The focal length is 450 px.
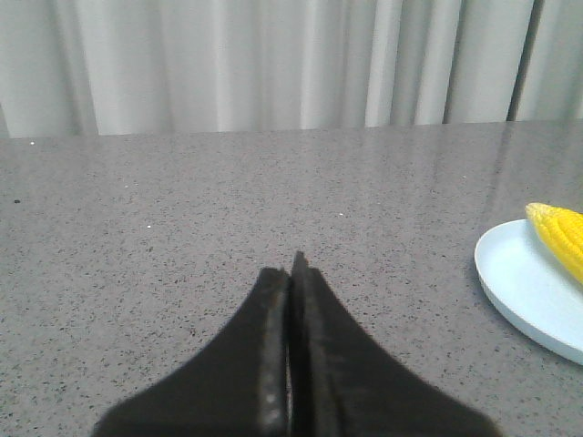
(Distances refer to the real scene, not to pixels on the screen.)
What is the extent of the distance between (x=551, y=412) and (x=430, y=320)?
9.3cm

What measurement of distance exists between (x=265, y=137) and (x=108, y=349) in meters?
0.430

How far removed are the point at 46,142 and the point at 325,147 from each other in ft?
1.326

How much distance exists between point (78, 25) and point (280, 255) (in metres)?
0.448

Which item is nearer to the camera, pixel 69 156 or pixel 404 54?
pixel 69 156

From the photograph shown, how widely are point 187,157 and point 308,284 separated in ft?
1.745

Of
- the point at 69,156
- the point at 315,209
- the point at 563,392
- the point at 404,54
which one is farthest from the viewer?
the point at 404,54

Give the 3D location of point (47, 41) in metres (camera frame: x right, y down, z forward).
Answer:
(-0.337, -0.217, 0.622)

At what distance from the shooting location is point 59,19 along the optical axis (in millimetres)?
616

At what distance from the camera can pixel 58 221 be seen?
1.504ft

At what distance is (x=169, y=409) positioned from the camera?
5.9 cm

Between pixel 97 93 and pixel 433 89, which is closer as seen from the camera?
pixel 97 93

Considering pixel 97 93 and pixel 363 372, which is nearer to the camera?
pixel 363 372

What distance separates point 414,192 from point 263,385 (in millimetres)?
482

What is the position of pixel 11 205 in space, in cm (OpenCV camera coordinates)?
(-30.4, 0.8, 48.8)

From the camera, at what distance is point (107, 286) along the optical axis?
14.53 inches

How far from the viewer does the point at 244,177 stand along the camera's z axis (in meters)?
0.555

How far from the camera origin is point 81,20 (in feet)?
1.988

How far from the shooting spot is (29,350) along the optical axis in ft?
1.010

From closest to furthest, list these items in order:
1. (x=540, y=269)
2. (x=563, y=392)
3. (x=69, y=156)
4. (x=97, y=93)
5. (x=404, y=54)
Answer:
(x=563, y=392)
(x=540, y=269)
(x=69, y=156)
(x=97, y=93)
(x=404, y=54)

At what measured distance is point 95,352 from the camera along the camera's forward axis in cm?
30.7

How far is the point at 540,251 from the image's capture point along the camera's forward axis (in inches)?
16.10

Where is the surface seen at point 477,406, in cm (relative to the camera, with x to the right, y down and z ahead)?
(11.3, 12.6, 27.4)
